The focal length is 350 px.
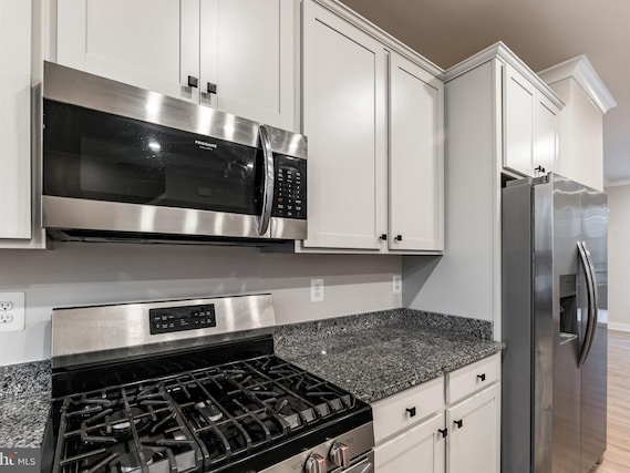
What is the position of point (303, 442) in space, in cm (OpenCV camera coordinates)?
(-3, 53, 89)

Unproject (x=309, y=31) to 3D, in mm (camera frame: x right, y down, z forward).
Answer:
(-22, -848, 1432)

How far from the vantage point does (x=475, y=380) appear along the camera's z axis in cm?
163

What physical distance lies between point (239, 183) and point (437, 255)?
1.35m

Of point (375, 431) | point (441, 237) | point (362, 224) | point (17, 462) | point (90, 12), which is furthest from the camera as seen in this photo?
point (441, 237)

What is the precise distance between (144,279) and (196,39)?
871mm

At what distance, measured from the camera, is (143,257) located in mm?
1321

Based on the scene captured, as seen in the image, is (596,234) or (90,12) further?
(596,234)

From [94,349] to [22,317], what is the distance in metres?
0.24

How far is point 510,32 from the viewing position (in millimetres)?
2189

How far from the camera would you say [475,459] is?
1.62 meters

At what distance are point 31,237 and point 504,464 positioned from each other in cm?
228

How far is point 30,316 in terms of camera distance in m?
1.12

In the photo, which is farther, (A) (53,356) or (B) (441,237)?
(B) (441,237)

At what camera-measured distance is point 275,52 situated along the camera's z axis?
133cm

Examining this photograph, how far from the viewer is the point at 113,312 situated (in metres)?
1.18

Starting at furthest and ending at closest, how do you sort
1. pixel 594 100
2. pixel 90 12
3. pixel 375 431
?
pixel 594 100 > pixel 375 431 > pixel 90 12

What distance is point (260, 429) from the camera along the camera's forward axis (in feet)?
2.89

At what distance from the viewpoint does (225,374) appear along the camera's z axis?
1.26 metres

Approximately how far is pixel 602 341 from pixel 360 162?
191cm

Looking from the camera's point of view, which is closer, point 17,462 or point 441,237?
point 17,462

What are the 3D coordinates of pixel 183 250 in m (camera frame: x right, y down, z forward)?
(-0.53, 0.06, 1.41)

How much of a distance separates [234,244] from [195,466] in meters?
0.85
